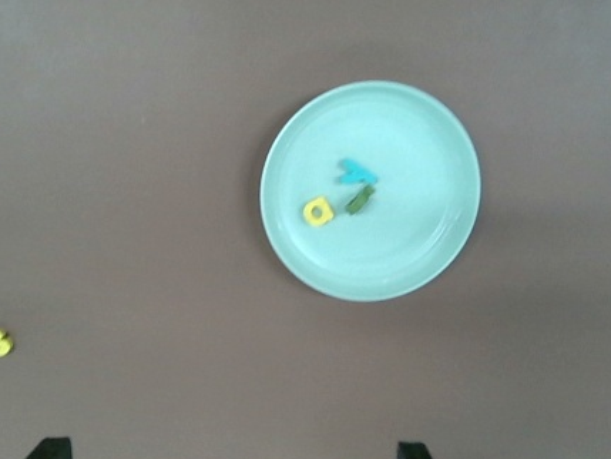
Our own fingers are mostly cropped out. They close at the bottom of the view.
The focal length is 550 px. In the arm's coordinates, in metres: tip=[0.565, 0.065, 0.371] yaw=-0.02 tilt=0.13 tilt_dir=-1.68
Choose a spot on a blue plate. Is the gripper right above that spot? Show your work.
Blue plate: at (378, 254)
Spot straight below the gripper: (264, 224)
Offset right in the picture: about 0.109 m
Offset up in the picture: about -0.034 m
Picture right, in the arm's axes = (cos(yaw), sin(yaw)) = (cos(-0.02), sin(-0.02)) = (1.000, -0.020)
Picture up, in the arm's axes = (-sin(yaw), cos(yaw)) = (0.020, 1.000)
Move = offset right * picture right + offset up * picture up = 0.109 * (1.000, -0.020) + (-0.034) * (0.020, 1.000) = (0.108, -0.036) m
New position = tip + move = (0.565, 0.065) + (0.108, -0.036) = (0.673, 0.029) m
Length of the move = sqrt(0.108^2 + (-0.036)^2) = 0.114 m
Lined up (within 0.02 m)? 0.114 >= 0.02, so no
